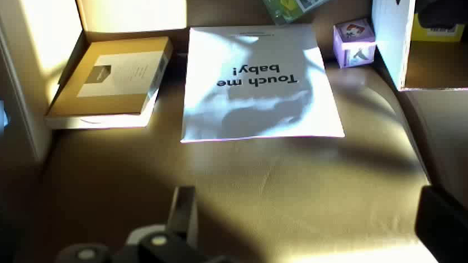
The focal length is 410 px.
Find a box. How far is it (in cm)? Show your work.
Location: (353, 34)
Edge pixels: (350, 21), (358, 65)
Size in the image = √((358 − 350)² + (65 − 21)²) = 45 px
Actual size ≈ 8.3 cm
Depth = focal length × actual size / size in the image = 410 × 8.3 / 45 = 75.6 cm
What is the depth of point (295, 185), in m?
0.562
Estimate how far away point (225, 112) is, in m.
0.615
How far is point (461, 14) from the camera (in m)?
0.562
